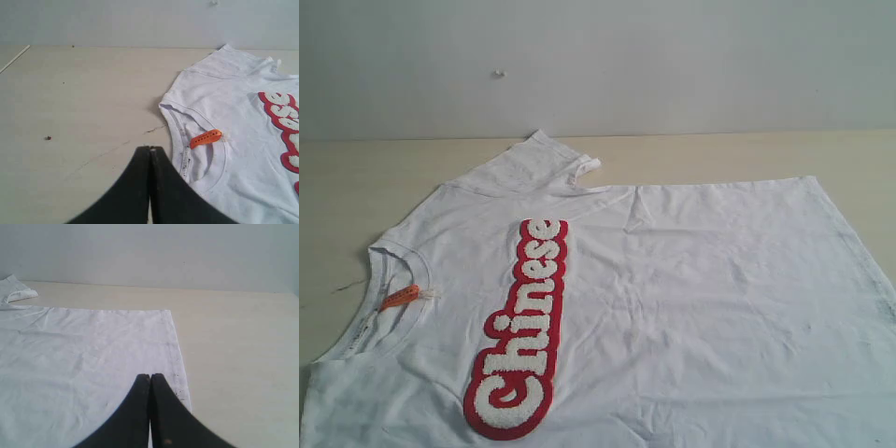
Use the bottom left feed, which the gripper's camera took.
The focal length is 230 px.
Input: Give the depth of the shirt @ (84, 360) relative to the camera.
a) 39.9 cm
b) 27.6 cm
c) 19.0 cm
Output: a
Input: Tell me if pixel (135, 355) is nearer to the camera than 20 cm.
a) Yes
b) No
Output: b
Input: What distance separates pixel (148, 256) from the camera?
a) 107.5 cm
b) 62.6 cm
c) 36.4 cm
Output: b
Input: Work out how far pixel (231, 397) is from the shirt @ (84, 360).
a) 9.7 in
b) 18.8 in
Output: a
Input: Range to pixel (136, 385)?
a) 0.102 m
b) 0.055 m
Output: a
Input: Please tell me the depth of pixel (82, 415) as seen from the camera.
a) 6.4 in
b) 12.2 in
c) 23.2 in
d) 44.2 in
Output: b
